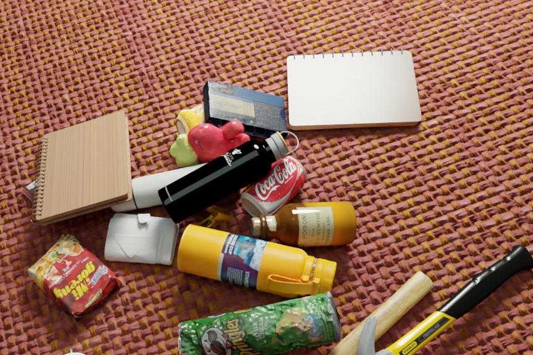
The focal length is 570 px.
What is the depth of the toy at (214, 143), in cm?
96.7
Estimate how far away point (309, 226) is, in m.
0.853
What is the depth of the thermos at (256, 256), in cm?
86.5
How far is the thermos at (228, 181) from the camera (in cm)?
90.2
